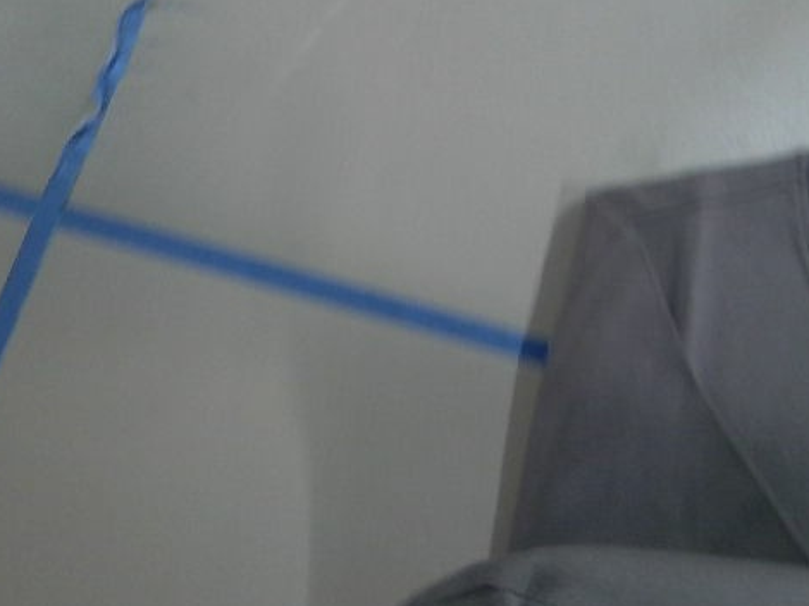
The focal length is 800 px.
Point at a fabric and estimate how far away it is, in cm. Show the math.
Pixel: (770, 384)
Opposite edges: (755, 556), (794, 156)
Apparent span = sqrt((794 - 755)^2 + (556 - 156)^2) = 402 px
Real span ≈ 16.6 cm
Depth = focal length * real span / apparent span = 800 * 16.6 / 402 = 33.0 cm
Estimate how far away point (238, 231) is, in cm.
31.1
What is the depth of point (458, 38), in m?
0.345
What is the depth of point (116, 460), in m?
0.285
